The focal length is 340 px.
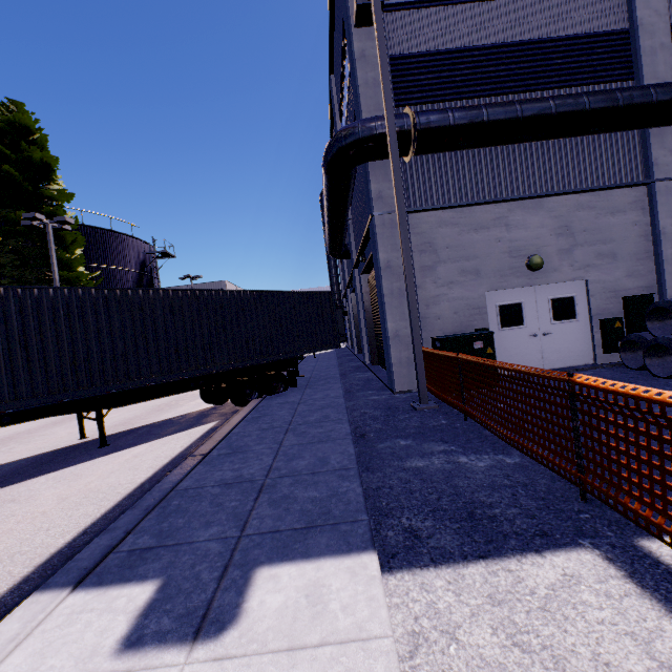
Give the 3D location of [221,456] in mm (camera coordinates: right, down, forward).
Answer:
(-1922, 2010, 5617)

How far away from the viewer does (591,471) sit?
10.6 feet

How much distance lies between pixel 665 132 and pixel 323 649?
14.2 meters

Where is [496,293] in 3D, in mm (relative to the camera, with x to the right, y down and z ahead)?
(4680, -1243, 9820)

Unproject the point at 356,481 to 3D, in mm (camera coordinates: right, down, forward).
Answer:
(249, 1767, 4082)

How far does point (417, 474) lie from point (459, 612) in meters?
2.14

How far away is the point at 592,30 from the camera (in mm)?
9641

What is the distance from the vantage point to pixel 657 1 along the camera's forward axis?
9445 millimetres

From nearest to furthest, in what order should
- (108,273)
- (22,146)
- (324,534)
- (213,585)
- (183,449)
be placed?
(213,585), (324,534), (183,449), (22,146), (108,273)

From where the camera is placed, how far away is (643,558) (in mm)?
2543

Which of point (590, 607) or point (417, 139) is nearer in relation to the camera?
point (590, 607)

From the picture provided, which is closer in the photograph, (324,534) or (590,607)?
(590,607)

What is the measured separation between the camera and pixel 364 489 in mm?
4152

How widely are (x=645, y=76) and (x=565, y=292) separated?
6.38 meters

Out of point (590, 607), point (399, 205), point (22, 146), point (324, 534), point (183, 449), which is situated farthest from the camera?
point (22, 146)

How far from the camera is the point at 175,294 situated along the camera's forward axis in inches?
357

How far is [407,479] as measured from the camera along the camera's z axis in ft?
14.1

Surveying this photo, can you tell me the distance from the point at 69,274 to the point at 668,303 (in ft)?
85.8

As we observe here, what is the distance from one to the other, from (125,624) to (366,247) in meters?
12.2

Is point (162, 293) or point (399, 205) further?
point (162, 293)

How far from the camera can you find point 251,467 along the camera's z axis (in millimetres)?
4938

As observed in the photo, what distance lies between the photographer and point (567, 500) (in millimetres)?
3404

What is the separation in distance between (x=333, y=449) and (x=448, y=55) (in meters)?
11.2
